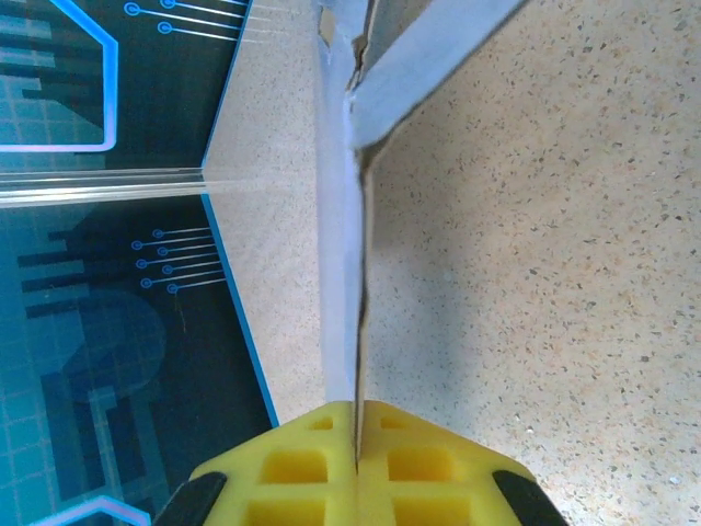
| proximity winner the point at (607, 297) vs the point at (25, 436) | The point at (607, 297). |
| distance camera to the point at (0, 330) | 61 centimetres. |
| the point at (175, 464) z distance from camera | 64 centimetres. |
